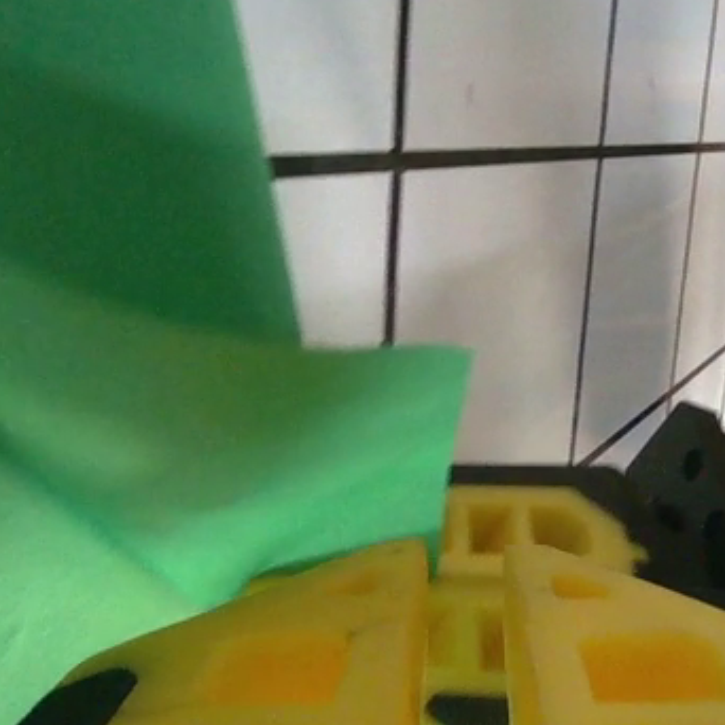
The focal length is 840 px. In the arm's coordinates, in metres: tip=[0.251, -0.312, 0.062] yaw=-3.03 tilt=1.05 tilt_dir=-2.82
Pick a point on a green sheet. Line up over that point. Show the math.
Green sheet: at (56, 427)
Where the gripper would land: (216, 492)
Gap right in the picture ≈ -0.014 m
Gap up in the picture ≈ 0.013 m
Picture right, in the arm's axes = (cos(yaw), sin(yaw)) = (cos(-3.03), sin(-3.03)) = (-0.994, -0.111)
Picture up, in the arm's axes = (-sin(yaw), cos(yaw)) = (0.111, -0.994)
Move = gap right · picture right + gap up · picture up = -0.014 · (-0.994, -0.111) + 0.013 · (0.111, -0.994) = (0.015, -0.011) m
New position = tip + move = (0.251, -0.312) + (0.015, -0.011) = (0.266, -0.323) m
Length of the move = √(0.015² + (-0.011)²) = 0.019 m
Lined up before the move (within 0.02 m)? 0.019 < 0.02, so yes
